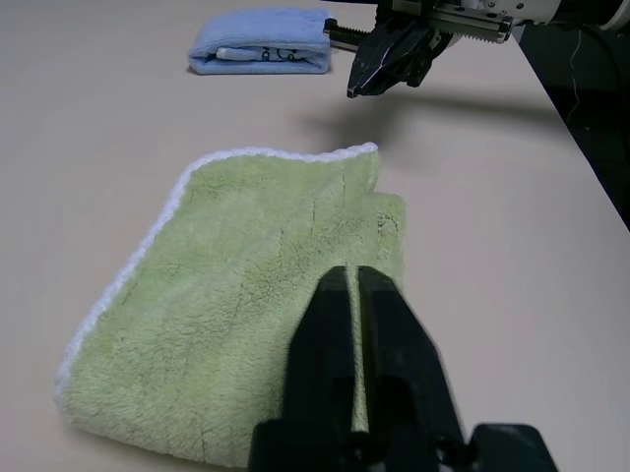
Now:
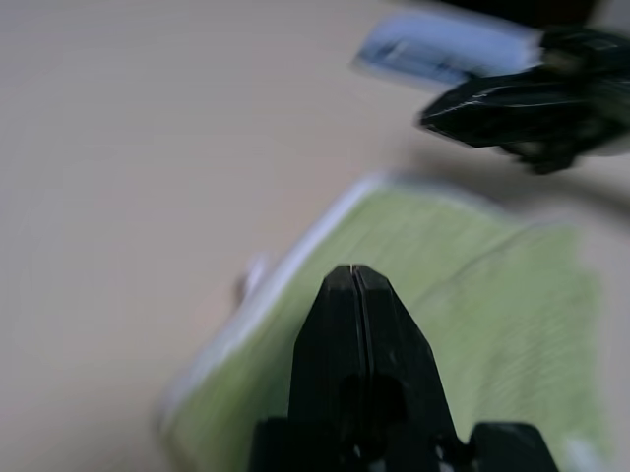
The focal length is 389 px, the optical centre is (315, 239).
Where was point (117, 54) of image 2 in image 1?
out of view
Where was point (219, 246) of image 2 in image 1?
[100, 277]
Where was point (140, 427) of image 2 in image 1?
[66, 446]
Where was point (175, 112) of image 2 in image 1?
[22, 170]
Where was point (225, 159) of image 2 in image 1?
[86, 199]
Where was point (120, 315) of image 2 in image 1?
[22, 367]
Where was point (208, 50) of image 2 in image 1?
[39, 99]
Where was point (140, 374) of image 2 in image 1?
[55, 406]
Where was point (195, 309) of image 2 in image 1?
hidden
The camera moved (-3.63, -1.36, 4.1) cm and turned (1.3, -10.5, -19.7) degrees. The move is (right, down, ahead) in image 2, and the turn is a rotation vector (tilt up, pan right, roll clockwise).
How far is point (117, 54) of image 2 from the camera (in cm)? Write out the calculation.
In image 1: out of view, so can't triangulate
Depth ≈ 39.7 cm
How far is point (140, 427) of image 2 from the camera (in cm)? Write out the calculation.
In image 1: (66, 446)
Lens distortion: small
With the camera's turn undone = (66, 446) rotated by (-1.3, 10.5, 19.7) degrees = (105, 359)
Disparity in y = 359 - 427 = -68 px
Pixels from centre = 359 - 239 = 120 px
Depth = (focal length · move down - pixels from centre · move ahead) / disparity = (389 · (-1.36) - 120 · 4.1) / (-68) = (-529.04 - 492) / (-68) = -1021.04 / (-68) = 15.0 cm
